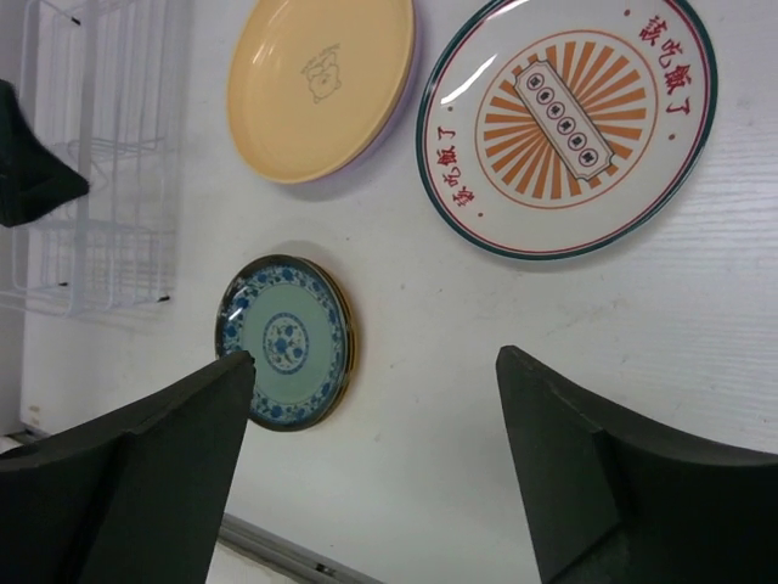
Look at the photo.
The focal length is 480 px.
Prompt: aligned with the mustard-yellow plate at (320, 72) within 4 cm? Write 1 for yes and 0 for no.
Response: 0

Prompt: aligned with the white sunburst plate at (565, 114) within 5 cm? Write 1 for yes and 0 for no.
Response: 0

Prompt: Still short of the mustard-yellow plate at (320, 72) after the jaws advance 46 cm straight ahead? Write 1 for yes and 0 for no.
Response: 0

Prompt: What is the remaining forward travel for the fingers to reach the white sunburst plate at (565, 114) in cm?
Response: 19.7 cm

